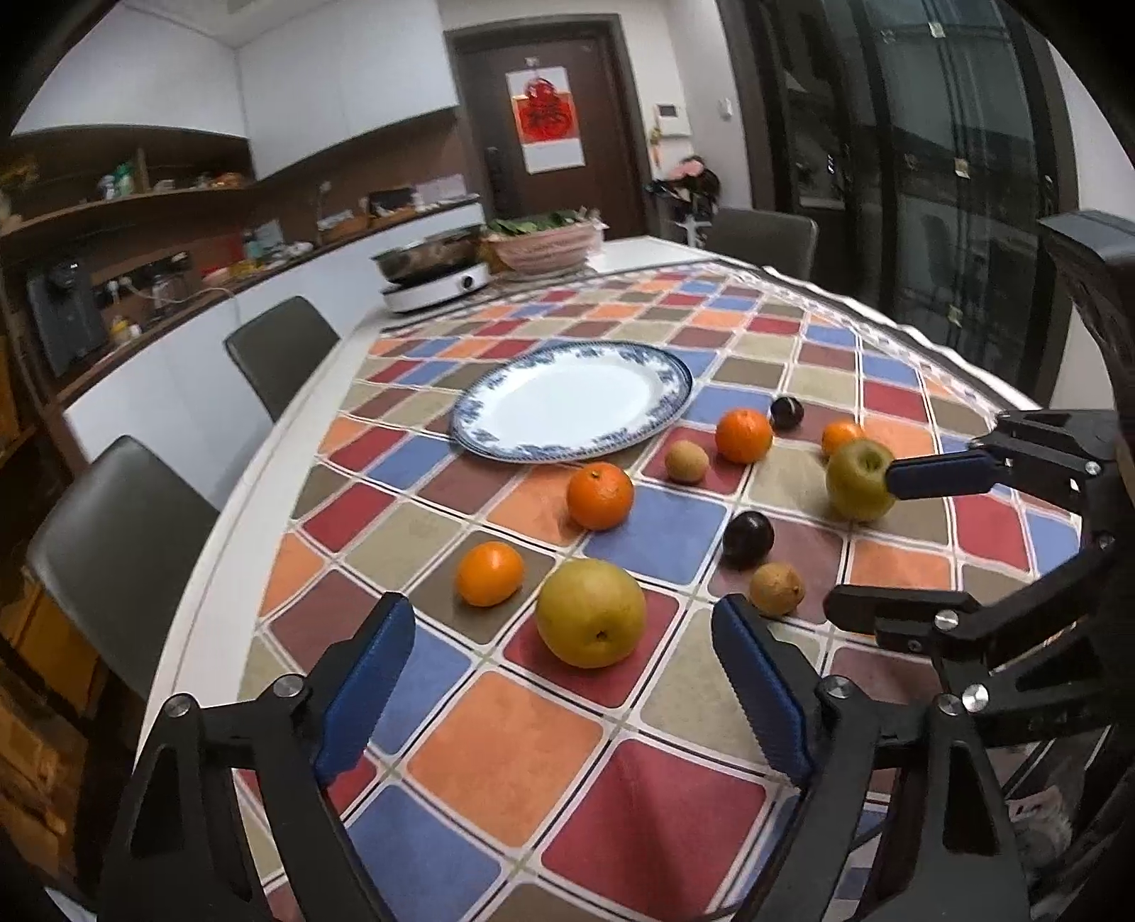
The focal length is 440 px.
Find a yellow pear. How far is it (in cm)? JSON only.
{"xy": [591, 612], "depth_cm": 16.9}
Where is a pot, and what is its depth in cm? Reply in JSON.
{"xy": [433, 274], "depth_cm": 81.5}
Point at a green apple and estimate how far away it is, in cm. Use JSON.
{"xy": [860, 479], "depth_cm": 19.9}
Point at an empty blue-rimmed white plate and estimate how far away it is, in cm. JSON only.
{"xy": [568, 398], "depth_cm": 39.3}
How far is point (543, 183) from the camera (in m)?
2.036
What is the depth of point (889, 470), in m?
0.159
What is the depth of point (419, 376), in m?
0.526
